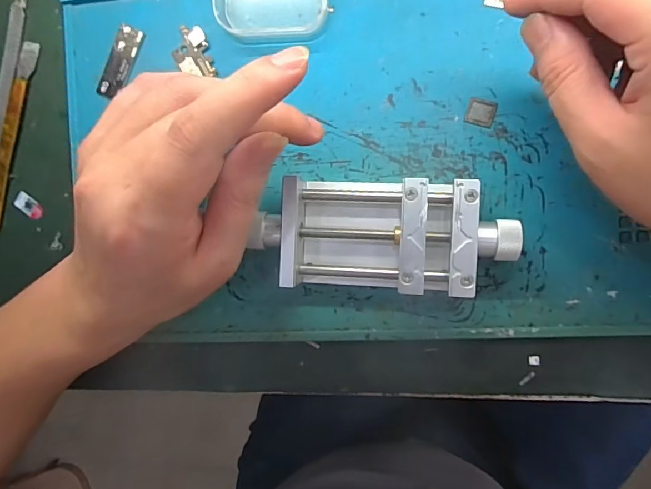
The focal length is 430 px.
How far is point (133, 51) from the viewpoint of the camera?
25.3cm

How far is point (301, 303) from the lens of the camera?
24.8cm

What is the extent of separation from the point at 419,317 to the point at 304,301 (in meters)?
0.07

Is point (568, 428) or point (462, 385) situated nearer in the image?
point (462, 385)

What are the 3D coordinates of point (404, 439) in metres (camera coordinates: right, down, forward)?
(0.086, 0.214, 0.470)

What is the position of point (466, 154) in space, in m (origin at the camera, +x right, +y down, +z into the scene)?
(0.076, -0.049, 0.232)

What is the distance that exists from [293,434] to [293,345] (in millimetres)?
282

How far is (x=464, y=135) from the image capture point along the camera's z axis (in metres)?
0.23

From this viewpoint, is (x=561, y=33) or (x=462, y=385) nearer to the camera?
(x=561, y=33)

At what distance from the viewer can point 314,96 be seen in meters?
0.24

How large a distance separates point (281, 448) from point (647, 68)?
47.7 centimetres

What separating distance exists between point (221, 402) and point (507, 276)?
3.416ft

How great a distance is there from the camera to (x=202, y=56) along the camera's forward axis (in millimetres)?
249

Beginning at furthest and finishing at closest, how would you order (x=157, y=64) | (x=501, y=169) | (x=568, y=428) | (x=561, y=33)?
(x=568, y=428) → (x=157, y=64) → (x=501, y=169) → (x=561, y=33)

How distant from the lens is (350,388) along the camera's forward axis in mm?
247

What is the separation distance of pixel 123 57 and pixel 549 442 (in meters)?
0.54

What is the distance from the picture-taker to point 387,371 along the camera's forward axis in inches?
9.57

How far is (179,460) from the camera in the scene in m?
1.06

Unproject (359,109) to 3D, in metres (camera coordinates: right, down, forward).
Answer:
(0.019, -0.076, 0.240)

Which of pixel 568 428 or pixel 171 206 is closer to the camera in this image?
pixel 171 206

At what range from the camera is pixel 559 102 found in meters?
0.17

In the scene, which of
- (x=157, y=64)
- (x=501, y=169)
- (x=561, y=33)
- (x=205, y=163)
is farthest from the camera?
(x=157, y=64)

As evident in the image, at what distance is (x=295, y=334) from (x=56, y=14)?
0.24m
